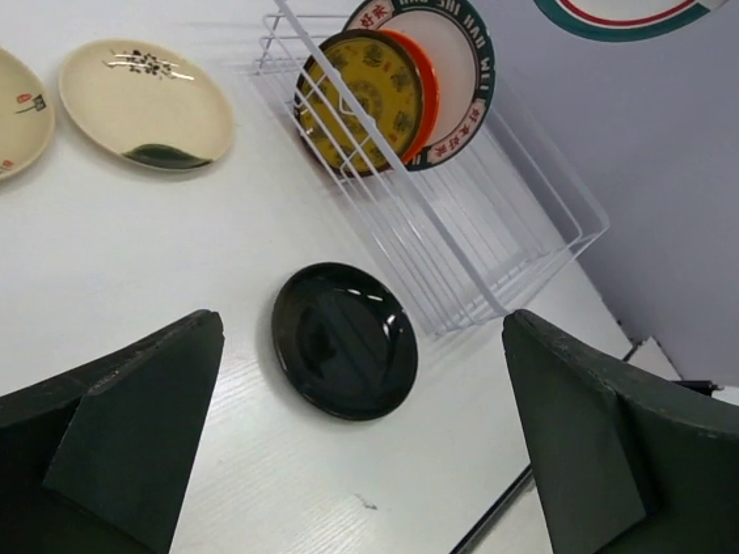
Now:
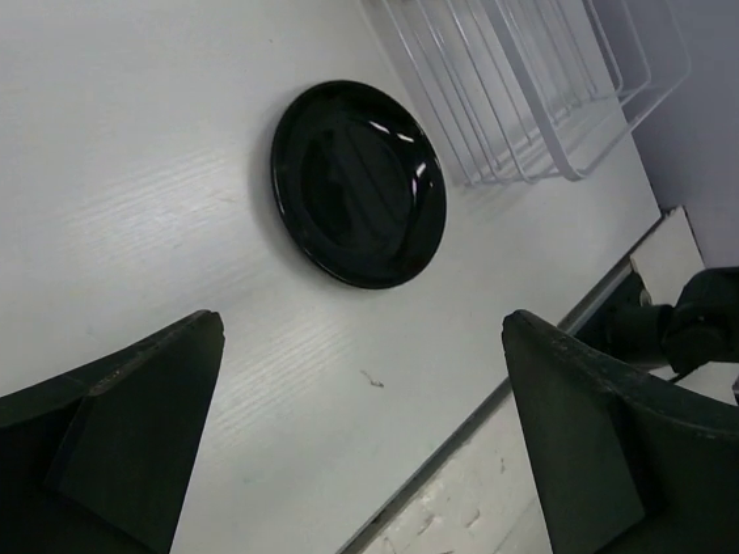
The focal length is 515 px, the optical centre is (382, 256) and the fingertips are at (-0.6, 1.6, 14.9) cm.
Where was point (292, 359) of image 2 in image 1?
[297, 488]
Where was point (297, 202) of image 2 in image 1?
[296, 358]
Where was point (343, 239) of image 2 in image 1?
[336, 383]
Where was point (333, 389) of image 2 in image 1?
[333, 513]
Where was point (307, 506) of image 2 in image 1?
out of view
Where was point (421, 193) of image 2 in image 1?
[394, 338]
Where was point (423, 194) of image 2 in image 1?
[396, 339]
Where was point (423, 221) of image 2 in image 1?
[398, 361]
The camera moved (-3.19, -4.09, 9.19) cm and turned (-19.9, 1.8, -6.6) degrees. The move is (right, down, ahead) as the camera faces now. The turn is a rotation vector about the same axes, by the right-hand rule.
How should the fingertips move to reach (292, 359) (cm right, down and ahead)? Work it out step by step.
In image 1: (297, 488)
Lens distortion: small
With the camera's turn undone = (297, 488) rotated by (19.9, -1.8, 6.6) degrees = (274, 285)
Shift in y = 285 - 359 = -74 px
Pixels from centre = 285 - 256 = 29 px
Depth = (focal length * move down - pixels from centre * move ahead) / shift = (515 * (-4.09) - 29 * 9.19) / (-74) = (-2106.35 - 266.51) / (-74) = -2372.86 / (-74) = 32.1 cm
Right of the camera = (x - centre x) * depth / focal length = (292 - 382) * 32.1 / 515 = -5.6 cm
Down from the camera = (y - centre y) * depth / focal length = (359 - 256) * 32.1 / 515 = 6.4 cm
Offset = (right, down, depth) - fingertips = (-5.6, 6.4, 32.1) - (-0.6, 1.6, 14.9) = (-5.0, 4.8, 17.2) cm
Between the fingers? no
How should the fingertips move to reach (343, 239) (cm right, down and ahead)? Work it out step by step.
In image 1: (336, 383)
Lens distortion: small
With the camera's turn undone = (336, 383) rotated by (19.9, -1.8, 6.6) degrees = (317, 195)
Shift in y = 195 - 239 = -44 px
Pixels from centre = 195 - 256 = -61 px
Depth = (focal length * move down - pixels from centre * move ahead) / shift = (515 * (-4.09) - (-61) * 9.19) / (-44) = (-2106.35 - (-560.59)) / (-44) = -1545.76 / (-44) = 35.1 cm
Right of the camera = (x - centre x) * depth / focal length = (343 - 382) * 35.1 / 515 = -2.7 cm
Down from the camera = (y - centre y) * depth / focal length = (239 - 256) * 35.1 / 515 = -1.2 cm
Offset = (right, down, depth) - fingertips = (-2.7, -1.2, 35.1) - (-0.6, 1.6, 14.9) = (-2.1, -2.8, 20.2) cm
Between the fingers? no
